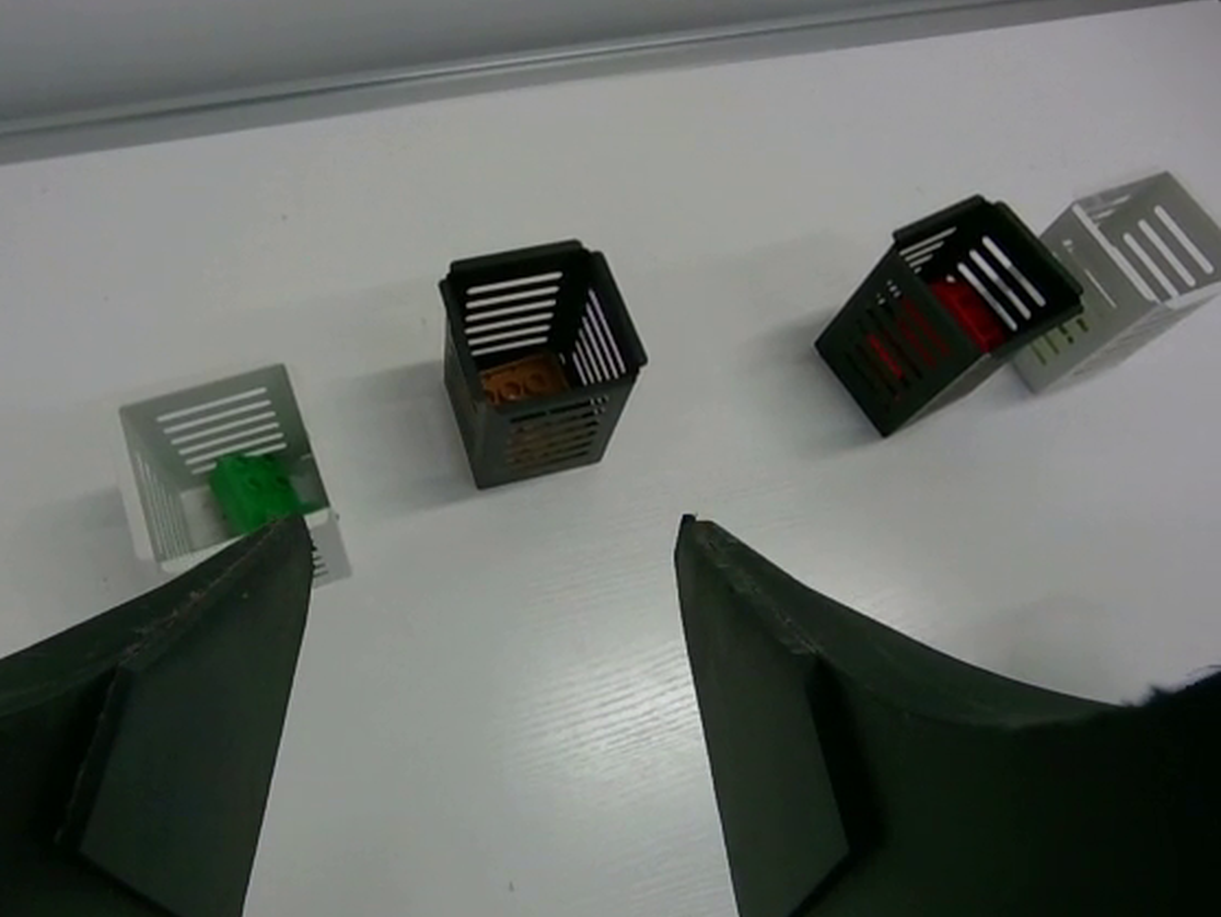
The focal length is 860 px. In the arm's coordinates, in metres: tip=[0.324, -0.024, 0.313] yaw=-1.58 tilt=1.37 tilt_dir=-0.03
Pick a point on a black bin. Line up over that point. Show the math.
Black bin: at (543, 353)
Where the gripper would land: (465, 770)
Offset right in the picture ≈ 0.041 m
Offset up in the picture ≈ 0.231 m
Picture right, in the arm's axes = (cos(yaw), sin(yaw)) = (cos(-1.58), sin(-1.58)) = (-0.009, -1.000)
Picture up, in the arm's axes = (-sin(yaw), cos(yaw)) = (1.000, -0.009)
Move = offset right · picture right + offset up · picture up = 0.041 · (-0.009, -1.000) + 0.231 · (1.000, -0.009) = (0.231, -0.043) m
Goal = tip + move = (0.324, -0.024) + (0.231, -0.043) = (0.555, -0.067) m
Length of the move = √(0.231² + (-0.043)²) = 0.235 m
Lined up before the move (within 0.02 m)? 0.235 ≥ 0.02, so no
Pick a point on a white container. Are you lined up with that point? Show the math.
White container: at (178, 432)
Where the gripper would land: (465, 770)
Offset right in the picture ≈ -0.141 m
Offset up in the picture ≈ 0.141 m
Picture right, in the arm's axes = (cos(yaw), sin(yaw)) = (cos(-1.58), sin(-1.58)) = (-0.009, -1.000)
Picture up, in the arm's axes = (-sin(yaw), cos(yaw)) = (1.000, -0.009)
Move = offset right · picture right + offset up · picture up = -0.141 · (-0.009, -1.000) + 0.141 · (1.000, -0.009) = (0.142, 0.140) m
Goal = tip + move = (0.324, -0.024) + (0.142, 0.140) = (0.466, 0.116) m
Length of the move = √(0.142² + 0.140²) = 0.199 m
Lined up (within 0.02 m)? 0.199 ≥ 0.02, so no
